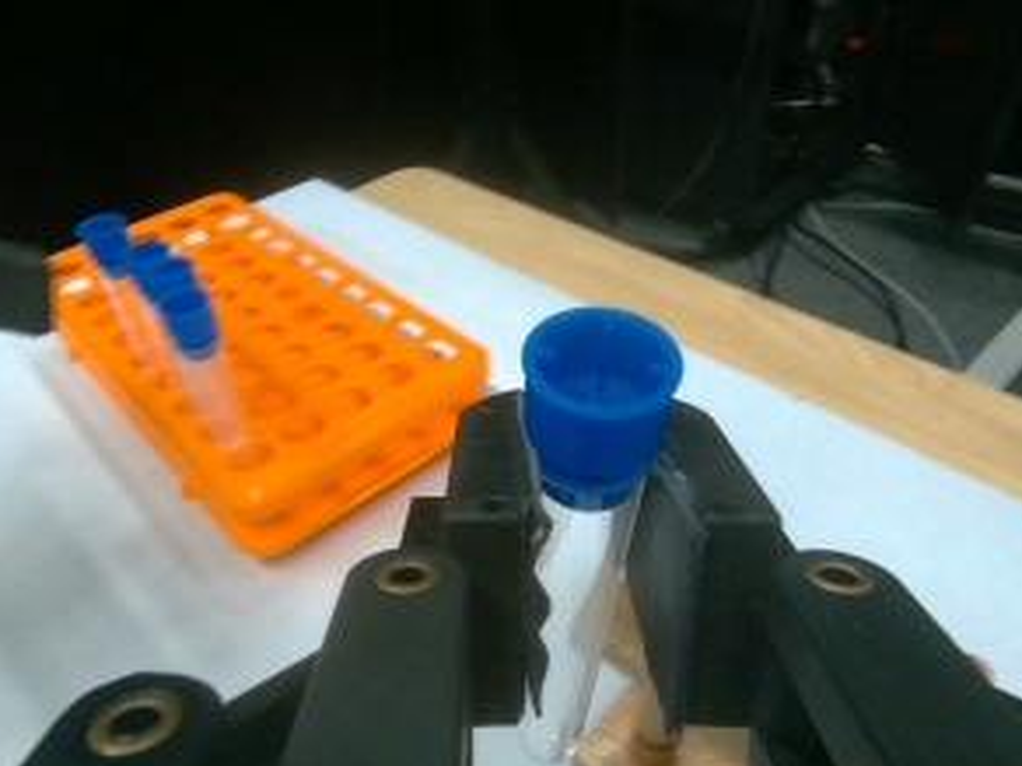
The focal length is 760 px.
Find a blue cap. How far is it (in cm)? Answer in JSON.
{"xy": [603, 362], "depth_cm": 8.2}
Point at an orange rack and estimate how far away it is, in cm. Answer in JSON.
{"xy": [358, 376], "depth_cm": 31.7}
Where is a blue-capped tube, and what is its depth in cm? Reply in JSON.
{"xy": [187, 313], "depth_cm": 22.9}
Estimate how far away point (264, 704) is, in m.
0.063
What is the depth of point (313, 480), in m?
0.282
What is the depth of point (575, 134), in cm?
152.1
